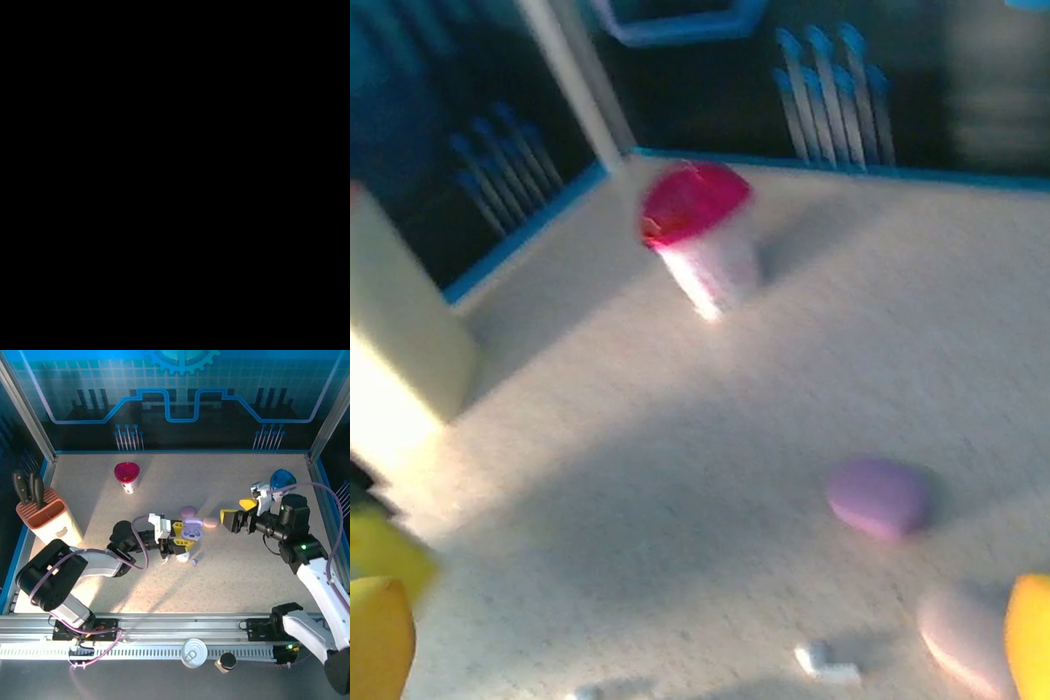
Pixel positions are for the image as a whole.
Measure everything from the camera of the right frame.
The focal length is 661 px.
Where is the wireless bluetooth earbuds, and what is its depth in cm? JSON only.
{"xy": [830, 664], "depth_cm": 34.1}
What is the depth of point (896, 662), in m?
0.332
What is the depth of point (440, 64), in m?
0.765
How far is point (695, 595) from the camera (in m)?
0.400
